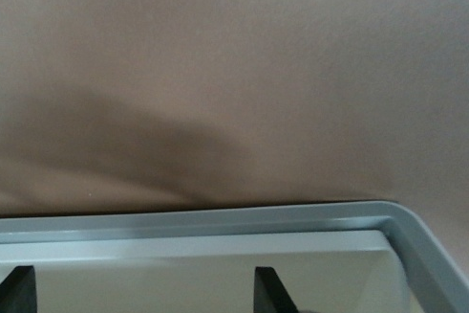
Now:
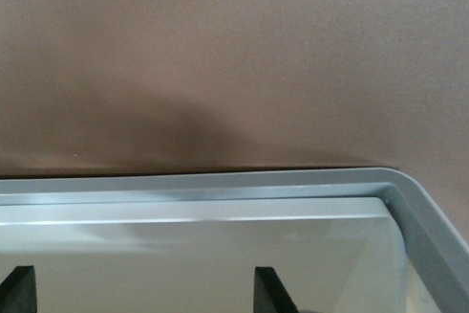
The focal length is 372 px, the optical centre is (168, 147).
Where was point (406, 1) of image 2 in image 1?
[390, 51]
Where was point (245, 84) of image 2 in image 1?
[246, 127]
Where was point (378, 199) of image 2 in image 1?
[379, 232]
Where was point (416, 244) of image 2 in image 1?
[418, 276]
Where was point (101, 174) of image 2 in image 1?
[114, 211]
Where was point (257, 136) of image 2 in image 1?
[260, 174]
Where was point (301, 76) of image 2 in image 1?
[298, 118]
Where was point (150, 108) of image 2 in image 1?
[159, 150]
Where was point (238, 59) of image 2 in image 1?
[239, 105]
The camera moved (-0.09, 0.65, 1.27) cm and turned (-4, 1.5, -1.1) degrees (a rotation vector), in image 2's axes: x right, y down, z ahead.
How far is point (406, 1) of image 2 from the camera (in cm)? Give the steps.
In image 1: (390, 51)
Lens distortion: small
Corrected for the turn = (390, 51) rotated by (4, -1.5, 1.1) degrees = (383, 29)
Disparity in y = 29 − 1 = 28 px
Pixels from centre = 29 − 147 = -118 px
Depth = (focal length × move down − pixels from centre × move ahead) / disparity = (372 × 0.65 − (-118) × 1.27) / 28 = (241.8 − (-149.86)) / 28 = 391.66 / 28 = 14.0 cm
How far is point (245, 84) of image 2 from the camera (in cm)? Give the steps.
In image 1: (246, 127)
Lens distortion: small
Corrected for the turn = (246, 127) rotated by (4, -1.5, 1.1) degrees = (237, 102)
Disparity in y = 102 − 84 = 18 px
Pixels from centre = 102 − 147 = -45 px
Depth = (focal length × move down − pixels from centre × move ahead) / disparity = (372 × 0.65 − (-45) × 1.27) / 18 = (241.8 − (-57.15)) / 18 = 298.95 / 18 = 16.6 cm
